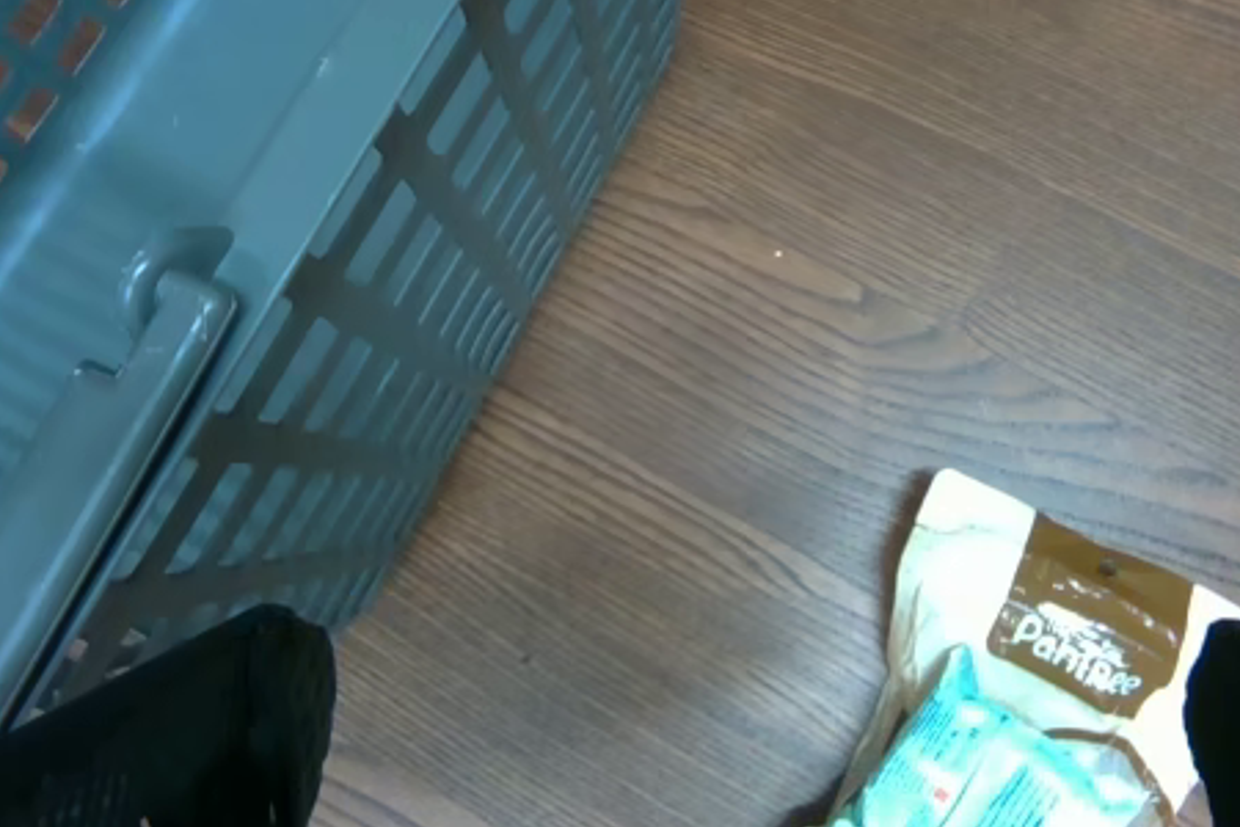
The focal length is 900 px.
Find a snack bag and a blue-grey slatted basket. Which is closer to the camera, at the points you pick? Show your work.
Snack bag: at (1051, 632), depth ~ 35.1 cm
Blue-grey slatted basket: at (265, 67), depth ~ 42.0 cm
Depths: 35.1 < 42.0
Answer: snack bag
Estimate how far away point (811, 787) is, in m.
0.38
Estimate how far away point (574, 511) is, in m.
0.40
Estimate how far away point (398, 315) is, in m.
0.24
